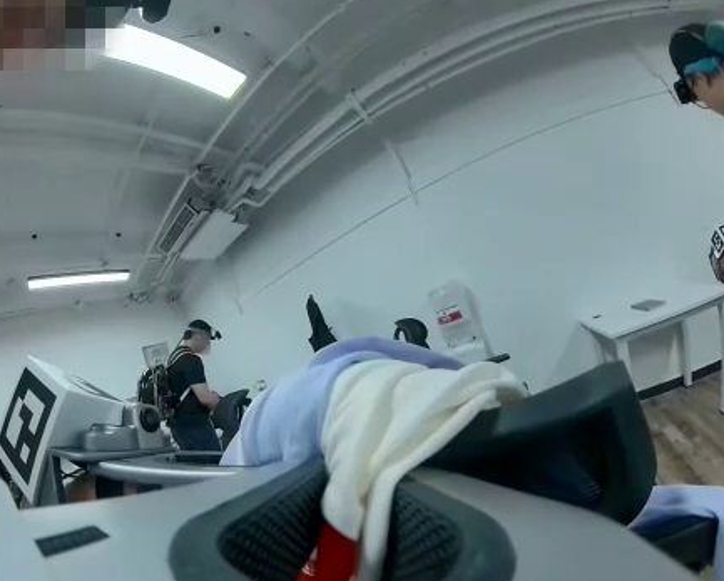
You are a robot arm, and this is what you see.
What is the distance between the camera and the surface at column 308, row 334? Answer in m. Round it.
2.6

What is the distance between the camera and the surface at column 362, row 226? Answer in m. Round it.
2.3

What is the distance between the camera and the surface at column 474, row 236? Answer in m. Round it.
1.9

What is the distance between the camera and the surface at column 550, row 300? Answer in m. Round it.
1.6

What is the distance between the camera and the surface at column 288, row 185? Answer in m. Round it.
2.7

What is the distance between the camera and the surface at column 209, row 246? Answer in m. Round it.
2.8

In the actual world, the surface at column 209, row 246 is how far from the surface at column 338, row 334? Answer in m. Round it.
1.9

What is the distance between the camera and the surface at column 338, row 334? Answer in m. Round it.
2.4

